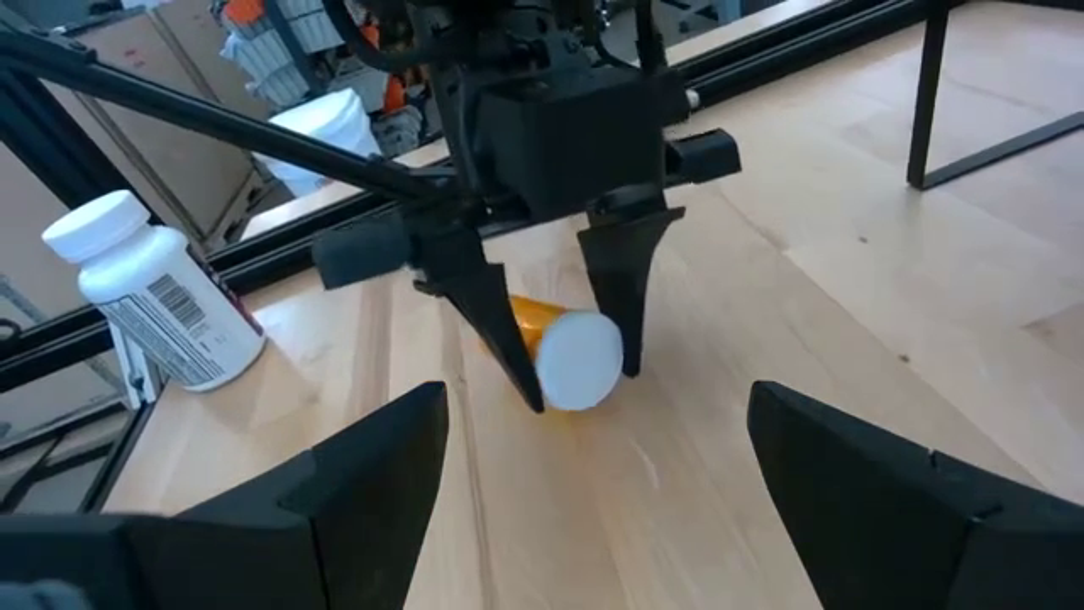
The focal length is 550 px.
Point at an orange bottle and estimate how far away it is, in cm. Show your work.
Position in the image: (558, 344)
Opposite edges: (560, 305), (596, 406)
Span in the image = sqrt((596 - 560)^2 + (406 - 305)^2) = 107 px
Actual span: about 4.7 cm
Distance = focal length * actual span / span in the image = 550 * 4.7 / 107 = 24.2 cm
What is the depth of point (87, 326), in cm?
49.1
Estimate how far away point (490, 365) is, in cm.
30.4
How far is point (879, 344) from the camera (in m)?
0.234
